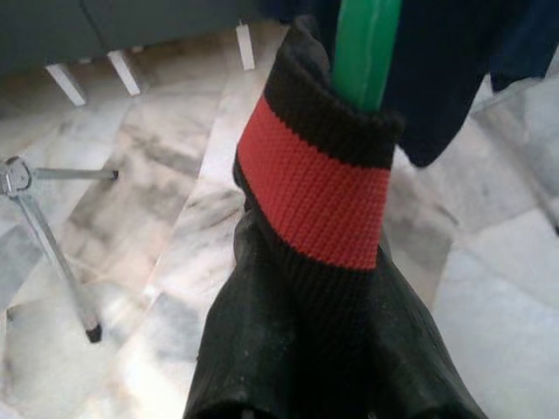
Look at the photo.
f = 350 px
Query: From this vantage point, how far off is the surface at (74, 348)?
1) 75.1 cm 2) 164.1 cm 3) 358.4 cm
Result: 1
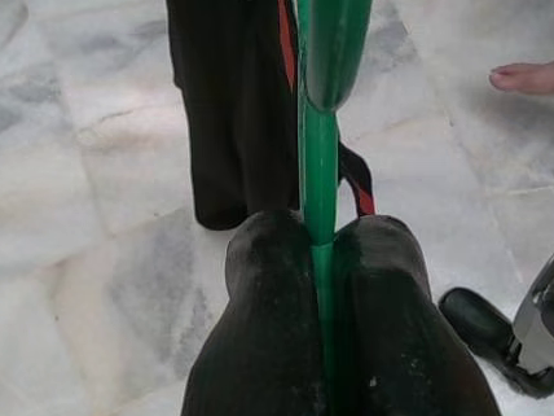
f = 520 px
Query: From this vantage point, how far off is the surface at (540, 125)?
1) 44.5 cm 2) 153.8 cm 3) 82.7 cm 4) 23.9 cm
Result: 3
